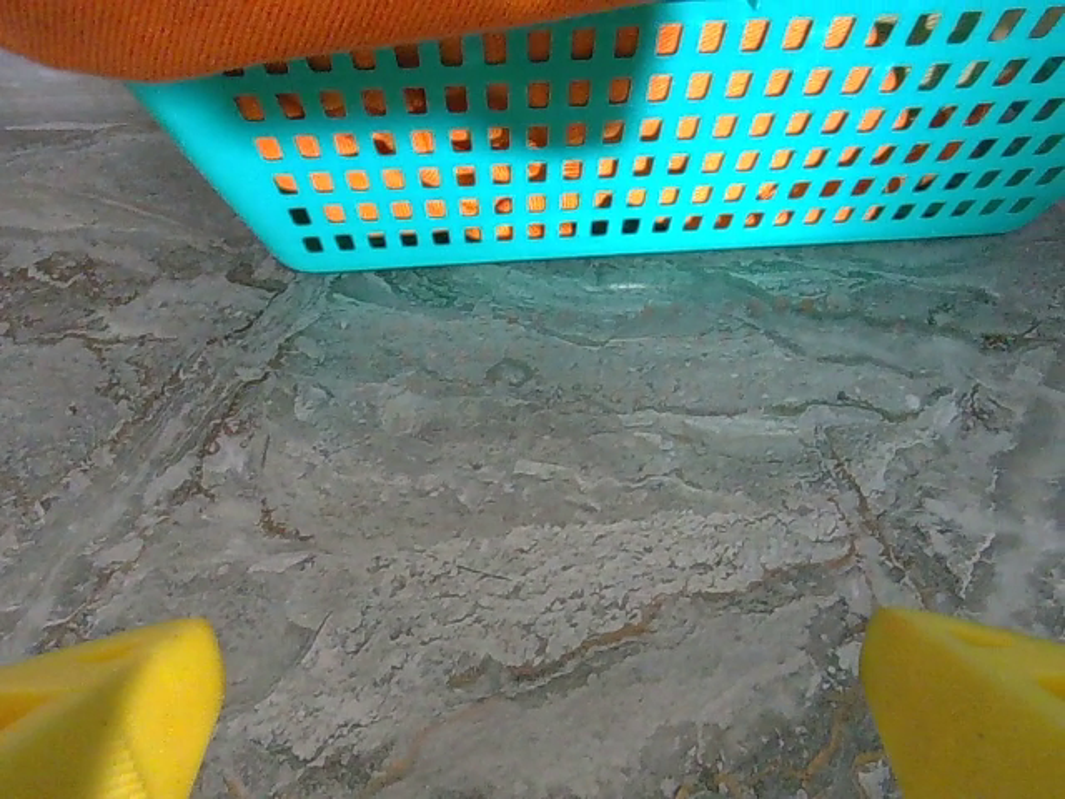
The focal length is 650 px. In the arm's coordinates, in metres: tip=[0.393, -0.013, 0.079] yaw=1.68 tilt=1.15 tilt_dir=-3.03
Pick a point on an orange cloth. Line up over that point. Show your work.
Orange cloth: pixel (250, 34)
Where the gripper would land: (544, 748)
Error right in the picture ~ -0.050 m
Error up in the picture ~ 0.089 m
Picture right, in the arm's axes = (cos(yaw), sin(yaw)) = (cos(1.68), sin(1.68)) = (-0.109, 0.994)
Picture up, in the arm's axes = (-sin(yaw), cos(yaw)) = (-0.994, -0.109)
Move = error right * picture right + error up * picture up = -0.050 * (-0.109, 0.994) + 0.089 * (-0.994, -0.109) = (-0.083, -0.059) m
Target = tip + move = (0.393, -0.013) + (-0.083, -0.059) = (0.310, -0.072) m
Distance to move = sqrt((-0.083)**2 + (-0.059)**2) = 0.102 m
Already lined up (within 0.02 m)? 0.102 >= 0.02, so no
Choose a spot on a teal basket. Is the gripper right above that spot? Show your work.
Teal basket: pixel (666, 168)
Where the gripper would land: (544, 748)
Error right in the picture ~ 0.040 m
Error up in the picture ~ 0.145 m
Picture right, in the arm's axes = (cos(yaw), sin(yaw)) = (cos(1.68), sin(1.68)) = (-0.109, 0.994)
Picture up, in the arm's axes = (-sin(yaw), cos(yaw)) = (-0.994, -0.109)
Move = error right * picture right + error up * picture up = 0.040 * (-0.109, 0.994) + 0.145 * (-0.994, -0.109) = (-0.148, 0.024) m
Target = tip + move = (0.393, -0.013) + (-0.148, 0.024) = (0.245, 0.011) m
Distance to move = sqrt((-0.148)**2 + 0.024**2) = 0.150 m
Lined up (within 0.02 m)? 0.150 >= 0.02, so no
